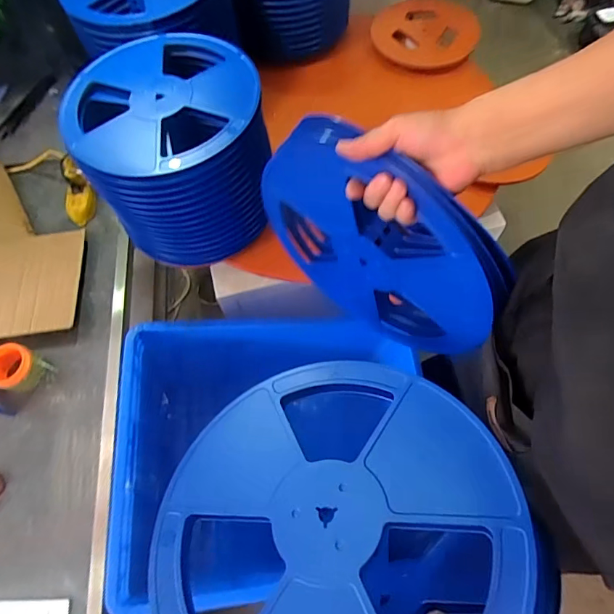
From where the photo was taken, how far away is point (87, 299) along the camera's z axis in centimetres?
95.3

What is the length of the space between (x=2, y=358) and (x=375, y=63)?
1099 millimetres

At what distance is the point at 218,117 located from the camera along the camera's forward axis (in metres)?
0.704

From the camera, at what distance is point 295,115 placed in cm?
116.3

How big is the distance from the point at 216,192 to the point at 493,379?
0.530 meters

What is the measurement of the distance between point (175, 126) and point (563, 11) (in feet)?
6.711

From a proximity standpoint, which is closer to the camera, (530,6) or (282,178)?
(282,178)

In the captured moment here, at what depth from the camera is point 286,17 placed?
41.70 inches

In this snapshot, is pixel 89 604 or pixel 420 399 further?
pixel 89 604

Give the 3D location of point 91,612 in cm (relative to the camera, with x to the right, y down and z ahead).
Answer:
(-34.5, 48.7, 69.5)

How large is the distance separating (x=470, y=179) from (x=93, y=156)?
565 mm

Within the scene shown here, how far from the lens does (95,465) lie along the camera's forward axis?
807mm

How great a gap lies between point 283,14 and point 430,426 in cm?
105.0

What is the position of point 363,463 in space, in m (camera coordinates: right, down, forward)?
(0.052, 0.146, 0.406)

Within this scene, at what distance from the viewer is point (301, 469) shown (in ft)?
1.377

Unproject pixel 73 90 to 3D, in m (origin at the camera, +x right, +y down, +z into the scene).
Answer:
(-0.389, -0.361, 0.725)

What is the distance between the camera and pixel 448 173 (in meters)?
0.373

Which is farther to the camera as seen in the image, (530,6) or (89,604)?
(530,6)

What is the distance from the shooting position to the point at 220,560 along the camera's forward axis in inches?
28.28

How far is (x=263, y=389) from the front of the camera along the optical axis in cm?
49.3

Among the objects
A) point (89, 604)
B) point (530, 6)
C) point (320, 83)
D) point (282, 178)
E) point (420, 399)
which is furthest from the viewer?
point (530, 6)

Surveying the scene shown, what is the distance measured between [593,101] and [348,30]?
3.425 feet

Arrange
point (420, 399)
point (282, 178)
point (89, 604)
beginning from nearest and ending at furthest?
point (420, 399), point (282, 178), point (89, 604)
